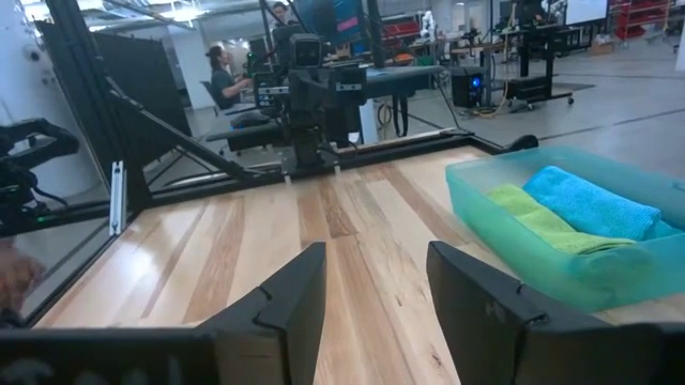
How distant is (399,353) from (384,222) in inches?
9.10

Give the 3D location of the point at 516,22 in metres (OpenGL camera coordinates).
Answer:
(2.110, 2.085, -4.214)

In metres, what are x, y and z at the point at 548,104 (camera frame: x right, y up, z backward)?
(2.526, 1.104, -4.261)

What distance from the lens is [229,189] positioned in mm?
730

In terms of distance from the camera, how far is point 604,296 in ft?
0.974

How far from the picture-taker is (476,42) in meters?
4.548

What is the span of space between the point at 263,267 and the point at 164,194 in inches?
16.27

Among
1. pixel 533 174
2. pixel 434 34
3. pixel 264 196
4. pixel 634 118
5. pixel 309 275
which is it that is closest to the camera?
pixel 309 275

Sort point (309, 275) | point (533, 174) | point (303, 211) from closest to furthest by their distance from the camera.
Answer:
point (309, 275) → point (533, 174) → point (303, 211)

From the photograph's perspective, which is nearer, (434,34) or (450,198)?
(450,198)

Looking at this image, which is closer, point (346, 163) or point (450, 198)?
point (450, 198)

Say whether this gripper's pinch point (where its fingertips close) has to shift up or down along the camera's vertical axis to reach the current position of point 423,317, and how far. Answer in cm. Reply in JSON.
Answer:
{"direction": "down", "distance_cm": 9.6}

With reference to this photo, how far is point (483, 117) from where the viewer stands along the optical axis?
4.191 metres

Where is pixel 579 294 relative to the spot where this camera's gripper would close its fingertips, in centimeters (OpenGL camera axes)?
(19.2, -6.8, -18.6)

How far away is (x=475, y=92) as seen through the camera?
4469 mm

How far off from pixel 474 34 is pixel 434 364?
16.526 ft

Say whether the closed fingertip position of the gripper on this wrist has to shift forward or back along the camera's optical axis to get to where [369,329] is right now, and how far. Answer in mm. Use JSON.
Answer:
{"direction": "forward", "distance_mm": 208}

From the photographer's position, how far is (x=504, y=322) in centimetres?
6.5

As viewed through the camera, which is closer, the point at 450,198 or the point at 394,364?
the point at 394,364

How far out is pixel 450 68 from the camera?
4.518 m

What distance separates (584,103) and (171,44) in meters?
4.842

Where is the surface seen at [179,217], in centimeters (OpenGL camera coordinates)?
(-30.1, -4.4, -63.7)

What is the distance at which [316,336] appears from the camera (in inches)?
3.51

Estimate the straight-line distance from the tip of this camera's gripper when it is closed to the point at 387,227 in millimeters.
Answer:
384

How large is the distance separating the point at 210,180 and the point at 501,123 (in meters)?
3.708

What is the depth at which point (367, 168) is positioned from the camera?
2.417 feet

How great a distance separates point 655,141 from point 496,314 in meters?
3.692
